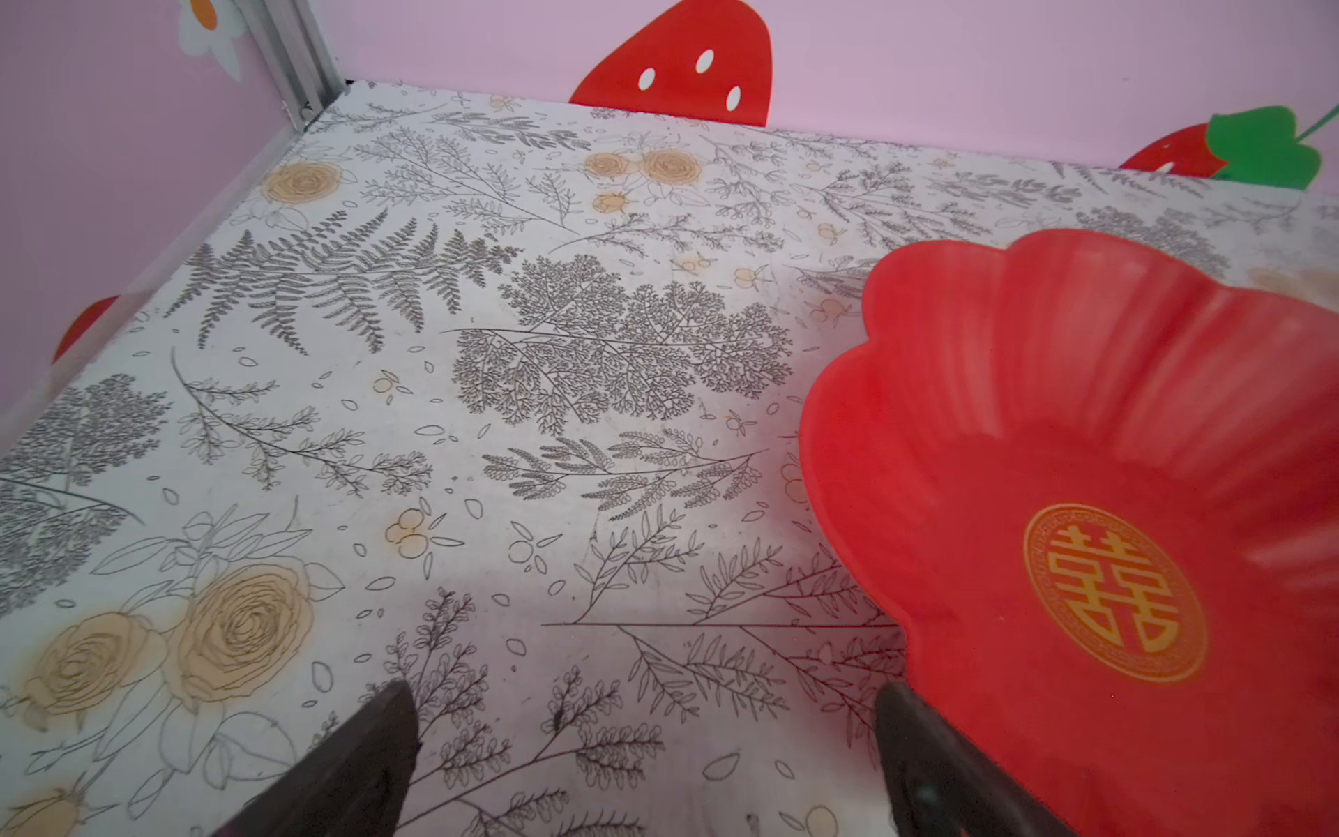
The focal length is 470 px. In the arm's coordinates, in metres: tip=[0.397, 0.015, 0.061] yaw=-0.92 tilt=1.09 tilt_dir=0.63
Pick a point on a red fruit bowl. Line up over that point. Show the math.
Red fruit bowl: pixel (1071, 437)
Spot straight below the gripper: (641, 736)
Gap right in the image ≈ 0.171 m
Gap up in the image ≈ 0.093 m
Image right, in the arm's axes = (cos(yaw), sin(yaw)) = (cos(-0.92), sin(-0.92)) = (0.606, -0.796)
Image up, in the arm's axes = (-sin(yaw), cos(yaw)) = (0.796, 0.606)
Move = gap right * image right + gap up * image up = 0.171 * (0.606, -0.796) + 0.093 * (0.796, 0.606) = (0.178, -0.080) m
Target = tip + move = (0.397, 0.015) + (0.178, -0.080) = (0.575, -0.065) m
Distance to move = sqrt(0.178^2 + (-0.080)^2) = 0.195 m
Lined up before the move (within 0.02 m)? 0.195 >= 0.02, so no
